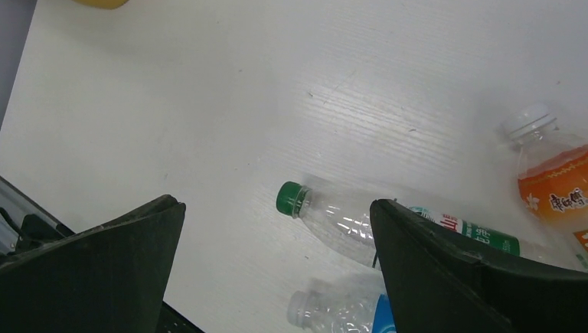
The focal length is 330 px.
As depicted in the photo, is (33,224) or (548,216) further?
(33,224)

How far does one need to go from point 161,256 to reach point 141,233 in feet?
0.07

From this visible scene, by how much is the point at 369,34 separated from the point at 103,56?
371 mm

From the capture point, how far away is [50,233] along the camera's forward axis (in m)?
0.48

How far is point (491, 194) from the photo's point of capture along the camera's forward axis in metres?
0.29

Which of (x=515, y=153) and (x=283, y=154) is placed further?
(x=283, y=154)

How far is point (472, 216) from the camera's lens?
0.29 m

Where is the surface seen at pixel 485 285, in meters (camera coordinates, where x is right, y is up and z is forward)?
(0.040, -0.025, 0.070)

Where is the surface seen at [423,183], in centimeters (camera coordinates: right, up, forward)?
(11.8, -1.5, 30.7)

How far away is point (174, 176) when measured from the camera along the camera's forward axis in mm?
407

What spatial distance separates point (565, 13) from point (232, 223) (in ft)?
1.19

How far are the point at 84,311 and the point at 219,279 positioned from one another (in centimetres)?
32.5

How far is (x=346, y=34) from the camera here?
334mm

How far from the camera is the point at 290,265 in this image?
0.35 m

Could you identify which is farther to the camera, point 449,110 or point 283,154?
point 283,154

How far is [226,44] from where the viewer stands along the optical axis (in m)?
0.38

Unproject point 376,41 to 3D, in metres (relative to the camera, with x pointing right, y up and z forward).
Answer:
(0.080, 0.122, 0.323)

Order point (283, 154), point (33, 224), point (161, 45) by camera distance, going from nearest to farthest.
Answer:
point (283, 154) < point (161, 45) < point (33, 224)

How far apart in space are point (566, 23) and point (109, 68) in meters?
0.51

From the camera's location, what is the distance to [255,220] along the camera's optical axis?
366mm

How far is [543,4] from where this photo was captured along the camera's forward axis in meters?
0.28

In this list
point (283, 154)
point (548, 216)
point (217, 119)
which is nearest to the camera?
point (548, 216)

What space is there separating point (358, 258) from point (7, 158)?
0.59m
